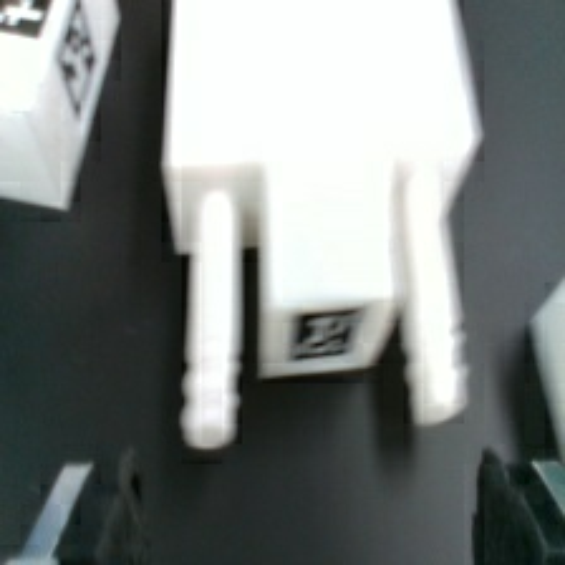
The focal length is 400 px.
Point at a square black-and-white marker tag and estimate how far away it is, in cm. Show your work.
Location: (324, 336)
Edge pixels: (294, 337), (354, 331)
Apparent span = √((354 - 294)² + (337 - 331)²) = 60 px
Physical span ≈ 1.9 cm
Depth = focal length × physical span / apparent span = 400 × 1.9 / 60 = 12.7 cm
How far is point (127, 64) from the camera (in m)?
0.174
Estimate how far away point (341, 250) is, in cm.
11.9
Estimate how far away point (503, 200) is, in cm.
16.4
